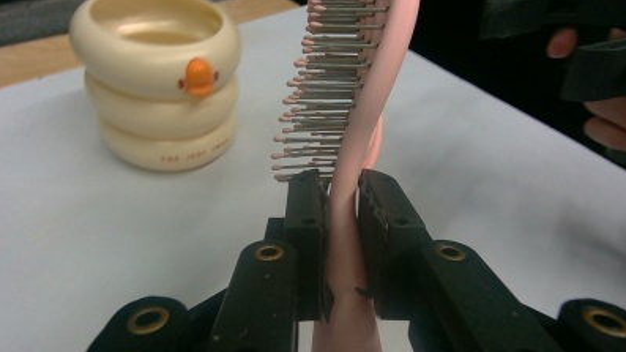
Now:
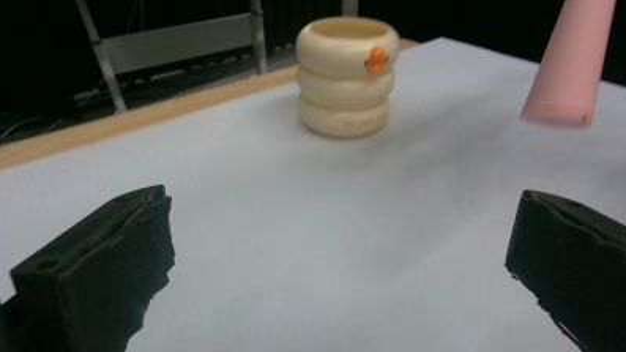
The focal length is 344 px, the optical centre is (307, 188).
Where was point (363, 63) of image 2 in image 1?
[177, 84]
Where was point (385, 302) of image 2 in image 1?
out of view
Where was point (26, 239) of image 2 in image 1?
out of view
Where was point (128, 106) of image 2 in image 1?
out of view
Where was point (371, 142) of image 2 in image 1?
[207, 178]
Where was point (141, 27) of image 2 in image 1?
out of view
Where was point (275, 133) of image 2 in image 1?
[62, 161]
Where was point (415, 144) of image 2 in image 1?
[265, 179]
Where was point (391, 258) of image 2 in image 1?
out of view
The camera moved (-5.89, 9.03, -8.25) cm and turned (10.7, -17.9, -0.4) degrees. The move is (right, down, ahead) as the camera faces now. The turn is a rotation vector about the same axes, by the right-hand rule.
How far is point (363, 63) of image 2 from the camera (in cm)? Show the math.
Match in image 1: (177, 84)
Lens distortion: small
Corrected for the turn = (177, 84) rotated by (-10.7, 17.9, 0.4) degrees = (293, 155)
Shift in y = 155 - 63 = 92 px
Pixels from centre = 155 - 188 = -33 px
Depth = (focal length * move down - pixels from centre * move ahead) / shift = (344 * 9.03 - (-33) * (-8.25)) / 92 = (3106.32 - 272.25) / 92 = 2834.07 / 92 = 30.8 cm
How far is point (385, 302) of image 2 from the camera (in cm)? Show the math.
Match in image 1: out of view, so can't triangulate
Depth by eye ~ 21.5 cm
